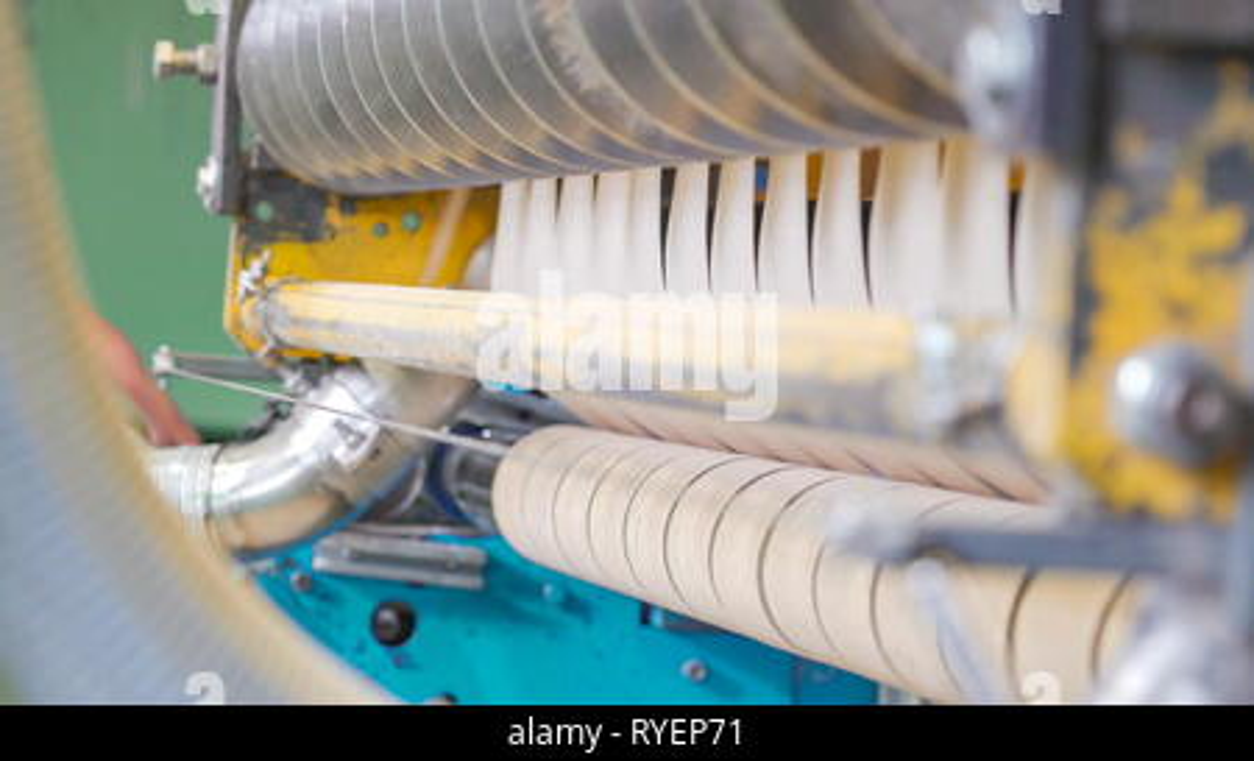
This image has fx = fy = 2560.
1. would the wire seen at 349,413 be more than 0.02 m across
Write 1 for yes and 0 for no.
0
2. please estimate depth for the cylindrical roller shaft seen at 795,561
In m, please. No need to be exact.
Roughly 2.2 m from the viewpoint.
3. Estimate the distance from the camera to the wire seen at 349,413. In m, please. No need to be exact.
Maybe 2.6 m.
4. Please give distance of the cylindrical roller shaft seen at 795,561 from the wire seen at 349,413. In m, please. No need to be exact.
Estimated: 0.6 m.
